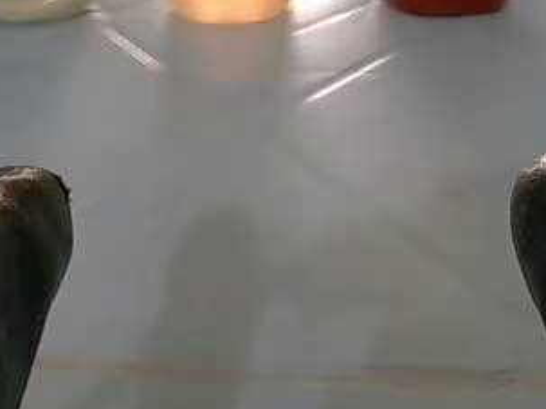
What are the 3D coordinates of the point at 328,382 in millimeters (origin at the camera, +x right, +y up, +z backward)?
(11, -36, -149)

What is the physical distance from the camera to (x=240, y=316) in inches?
6.46

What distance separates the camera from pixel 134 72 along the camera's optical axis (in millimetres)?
263

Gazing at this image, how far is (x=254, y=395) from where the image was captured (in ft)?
0.481

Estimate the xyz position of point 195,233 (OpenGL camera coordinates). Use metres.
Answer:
(-0.020, -0.007, -0.187)

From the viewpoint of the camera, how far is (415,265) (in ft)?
0.580

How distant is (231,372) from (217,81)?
131 mm

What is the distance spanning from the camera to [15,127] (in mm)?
234

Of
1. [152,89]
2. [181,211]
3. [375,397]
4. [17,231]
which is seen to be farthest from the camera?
[152,89]

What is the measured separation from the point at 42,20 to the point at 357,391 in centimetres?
22.2

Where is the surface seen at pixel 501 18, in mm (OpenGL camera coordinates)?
(93, 76, -299)

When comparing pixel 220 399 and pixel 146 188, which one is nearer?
pixel 220 399

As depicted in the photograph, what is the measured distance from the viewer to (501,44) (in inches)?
11.00

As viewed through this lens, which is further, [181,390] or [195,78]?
[195,78]

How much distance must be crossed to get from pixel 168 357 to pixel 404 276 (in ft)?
0.191

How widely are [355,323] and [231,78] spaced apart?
4.92 inches

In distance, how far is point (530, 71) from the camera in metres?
0.260

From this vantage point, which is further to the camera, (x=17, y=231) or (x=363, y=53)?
(x=363, y=53)

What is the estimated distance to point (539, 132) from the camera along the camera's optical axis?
0.738ft

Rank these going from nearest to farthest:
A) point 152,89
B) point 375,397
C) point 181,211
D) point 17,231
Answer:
point 17,231, point 375,397, point 181,211, point 152,89

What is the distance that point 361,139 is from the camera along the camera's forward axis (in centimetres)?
22.3

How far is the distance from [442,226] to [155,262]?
0.239 feet

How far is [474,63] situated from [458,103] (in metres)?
0.032
